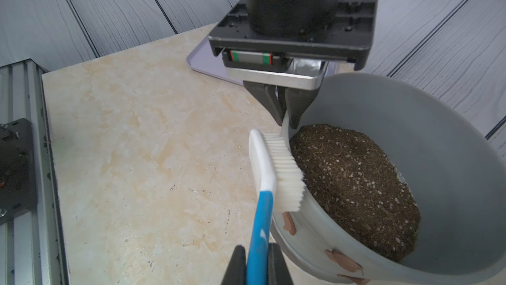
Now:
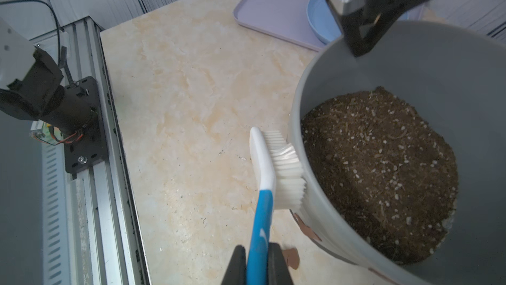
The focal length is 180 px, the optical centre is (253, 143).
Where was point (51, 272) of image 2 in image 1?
out of view
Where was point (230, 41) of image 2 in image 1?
[183, 83]
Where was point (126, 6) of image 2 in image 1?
[76, 50]
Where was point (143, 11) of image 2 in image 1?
[96, 55]
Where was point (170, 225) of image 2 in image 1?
[110, 276]
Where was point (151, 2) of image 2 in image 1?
[104, 48]
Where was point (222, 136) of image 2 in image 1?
[174, 171]
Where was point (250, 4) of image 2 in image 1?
[203, 53]
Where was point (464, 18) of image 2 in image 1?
[364, 68]
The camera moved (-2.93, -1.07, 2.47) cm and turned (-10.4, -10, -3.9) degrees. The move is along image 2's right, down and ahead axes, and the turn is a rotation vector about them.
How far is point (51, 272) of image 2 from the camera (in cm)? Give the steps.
Match in image 1: out of view, so can't triangulate
Depth by eye ≈ 26.9 cm
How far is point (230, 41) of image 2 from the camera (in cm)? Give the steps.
Match in image 1: (183, 83)
Lens distortion: small, but non-square pixels can throw off triangulation
Depth by eye ≈ 40.7 cm
